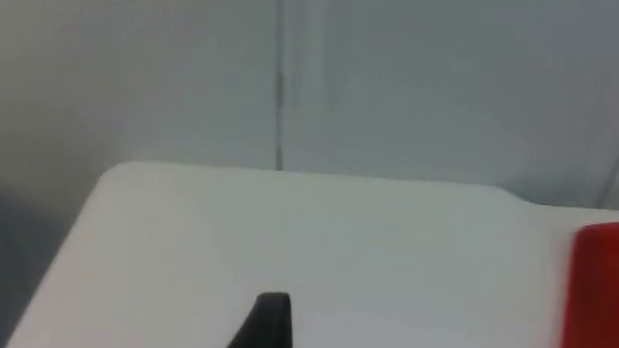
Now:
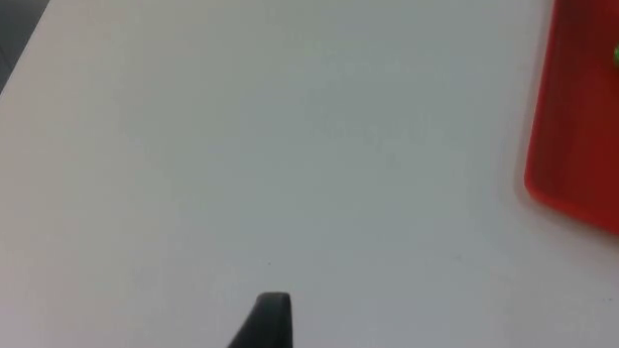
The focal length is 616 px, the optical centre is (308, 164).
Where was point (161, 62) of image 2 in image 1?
[170, 321]
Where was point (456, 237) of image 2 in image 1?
out of view
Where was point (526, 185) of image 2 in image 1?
out of view
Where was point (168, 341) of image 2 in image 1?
out of view
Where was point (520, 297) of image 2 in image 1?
out of view
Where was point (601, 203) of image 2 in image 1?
out of view
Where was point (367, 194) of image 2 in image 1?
out of view
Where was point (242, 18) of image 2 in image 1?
[255, 269]
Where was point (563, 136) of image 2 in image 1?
out of view
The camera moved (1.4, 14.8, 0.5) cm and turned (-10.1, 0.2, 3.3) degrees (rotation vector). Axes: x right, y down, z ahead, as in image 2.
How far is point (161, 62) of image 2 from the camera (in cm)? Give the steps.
Same point in image 1: (170, 321)
Lens distortion: small
Corrected for the turn = (170, 321) rotated by (10.1, -0.2, -3.3) degrees = (178, 217)
Disparity in y = 217 - 62 = 155 px
Pixels from centre = 217 - 164 = 53 px
Depth = (focal length · move down - pixels from centre · move ahead) / disparity = (616 · 14.8 - 53 · 0.5) / 155 = (9116.8 - 26.5) / 155 = 9090.3 / 155 = 58.6 cm
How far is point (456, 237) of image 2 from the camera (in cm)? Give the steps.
Same point in image 1: out of view, so can't triangulate
Depth ≈ 46.0 cm
